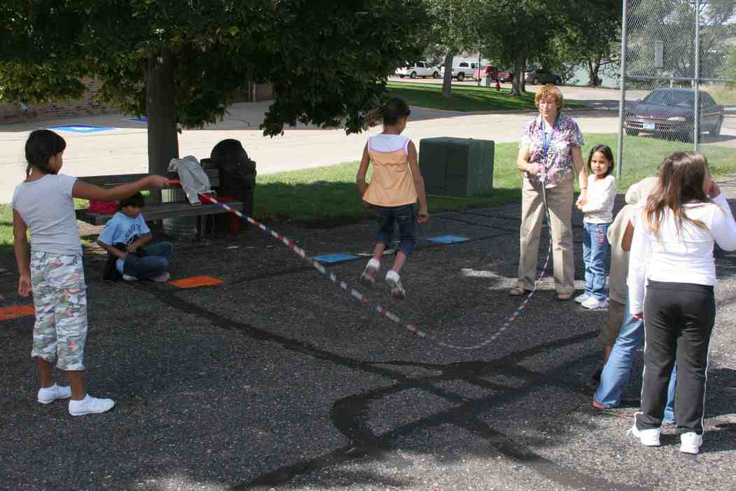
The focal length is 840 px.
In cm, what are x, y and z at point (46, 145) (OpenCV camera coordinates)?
(-184, -57, 483)

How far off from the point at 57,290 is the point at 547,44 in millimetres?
41719

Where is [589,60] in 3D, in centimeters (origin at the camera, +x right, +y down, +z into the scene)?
(1448, -1210, 5525)

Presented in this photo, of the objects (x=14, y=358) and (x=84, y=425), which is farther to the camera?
(x=14, y=358)

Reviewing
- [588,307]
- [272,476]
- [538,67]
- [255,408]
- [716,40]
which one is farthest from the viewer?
[538,67]

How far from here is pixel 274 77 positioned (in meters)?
9.63

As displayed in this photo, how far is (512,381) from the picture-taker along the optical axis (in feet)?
18.6

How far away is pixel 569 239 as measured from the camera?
7656 mm

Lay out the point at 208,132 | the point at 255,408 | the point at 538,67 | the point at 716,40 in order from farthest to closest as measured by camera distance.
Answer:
the point at 538,67, the point at 208,132, the point at 716,40, the point at 255,408

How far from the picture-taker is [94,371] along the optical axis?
224 inches

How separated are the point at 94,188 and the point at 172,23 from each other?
10.7 feet

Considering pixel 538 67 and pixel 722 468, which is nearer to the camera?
pixel 722 468

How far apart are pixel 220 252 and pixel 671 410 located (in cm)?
567

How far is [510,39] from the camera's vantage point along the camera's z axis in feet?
137

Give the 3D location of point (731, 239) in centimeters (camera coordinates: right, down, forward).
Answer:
(189, -3, 439)

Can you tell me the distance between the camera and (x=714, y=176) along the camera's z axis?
17.2 meters

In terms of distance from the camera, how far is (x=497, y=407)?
5195 millimetres

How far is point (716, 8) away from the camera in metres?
15.6

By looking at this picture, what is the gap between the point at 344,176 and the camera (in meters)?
15.7

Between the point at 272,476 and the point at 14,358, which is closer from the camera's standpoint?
the point at 272,476

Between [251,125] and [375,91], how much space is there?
1846 centimetres

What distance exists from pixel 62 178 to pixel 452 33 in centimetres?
3650

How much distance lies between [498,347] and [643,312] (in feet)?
6.14
